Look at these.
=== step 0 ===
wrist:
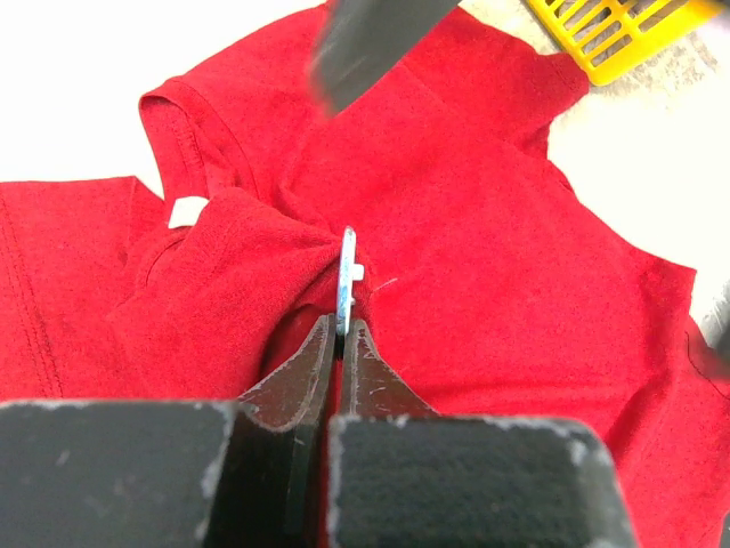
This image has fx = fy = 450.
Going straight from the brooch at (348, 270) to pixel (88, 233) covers 19.0 centimetres.
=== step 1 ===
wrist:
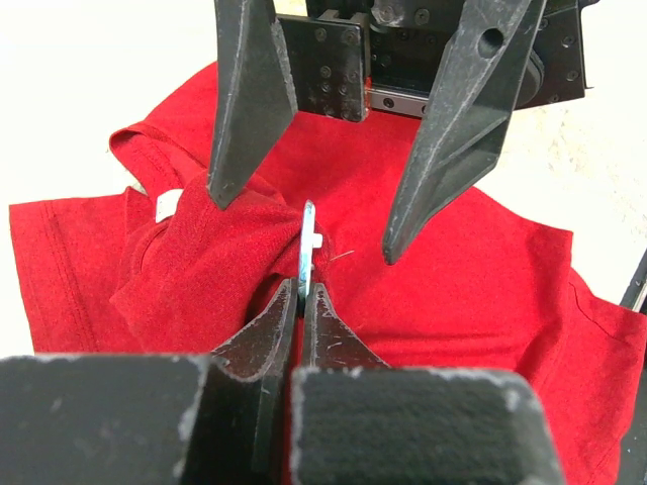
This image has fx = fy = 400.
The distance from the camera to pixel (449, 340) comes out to 33.5 centimetres.
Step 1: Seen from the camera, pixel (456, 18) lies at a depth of 14.8 centimetres.
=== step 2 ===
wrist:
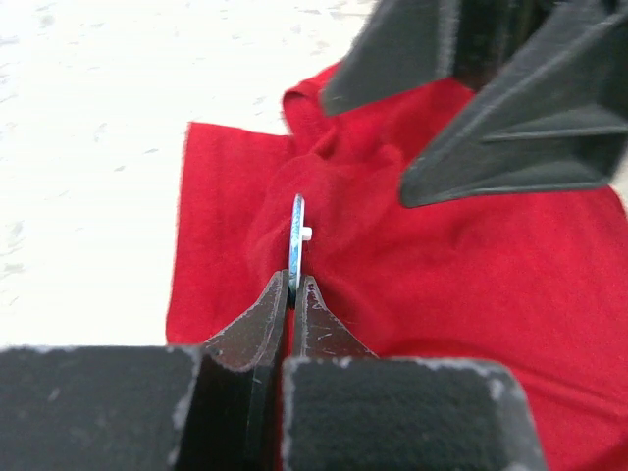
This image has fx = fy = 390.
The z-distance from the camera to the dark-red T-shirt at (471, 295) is 30.5 centimetres.
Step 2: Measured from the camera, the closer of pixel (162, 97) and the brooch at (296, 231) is the brooch at (296, 231).
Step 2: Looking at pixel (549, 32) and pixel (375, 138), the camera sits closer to pixel (549, 32).
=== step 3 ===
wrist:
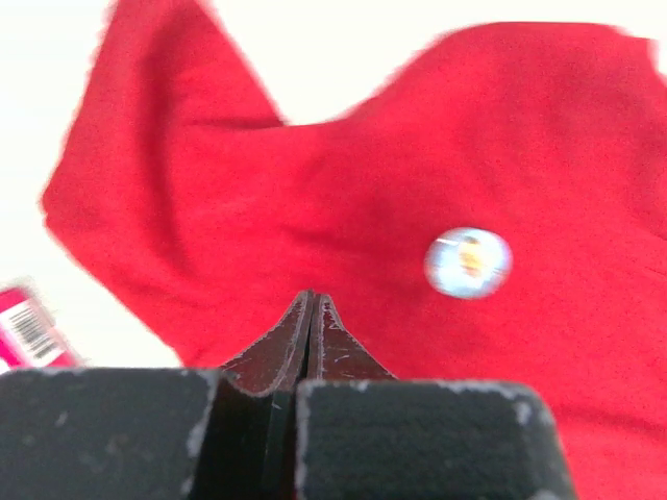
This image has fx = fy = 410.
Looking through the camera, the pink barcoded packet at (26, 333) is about 21.3 centimetres away.
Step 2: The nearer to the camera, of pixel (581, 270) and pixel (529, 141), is pixel (529, 141).
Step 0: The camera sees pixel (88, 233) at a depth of 24.9 centimetres.
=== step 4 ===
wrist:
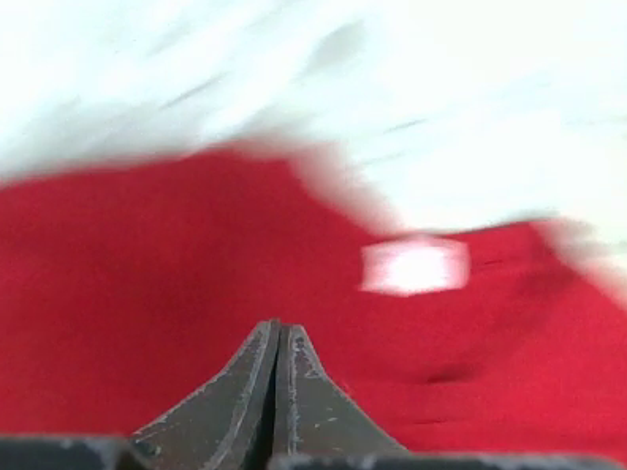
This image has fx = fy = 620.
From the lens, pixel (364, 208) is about 26.9 centimetres away.
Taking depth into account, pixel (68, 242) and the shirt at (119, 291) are 2.4 centimetres apart.
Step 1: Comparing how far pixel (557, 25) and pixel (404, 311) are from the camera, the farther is pixel (404, 311).
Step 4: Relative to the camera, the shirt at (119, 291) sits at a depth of 22.0 centimetres.
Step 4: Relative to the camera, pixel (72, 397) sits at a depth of 21.5 centimetres.
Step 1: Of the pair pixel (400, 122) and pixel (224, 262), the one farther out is pixel (400, 122).
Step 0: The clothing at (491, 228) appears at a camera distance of 34.2 centimetres.
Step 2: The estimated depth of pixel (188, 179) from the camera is 29.8 centimetres.
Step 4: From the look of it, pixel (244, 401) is 9.4 centimetres from the camera.
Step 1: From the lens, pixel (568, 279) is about 38.1 centimetres away.
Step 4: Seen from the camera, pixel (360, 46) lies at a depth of 26.4 centimetres.
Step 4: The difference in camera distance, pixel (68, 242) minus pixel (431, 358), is -7.0 centimetres.
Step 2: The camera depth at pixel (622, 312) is 31.9 centimetres.
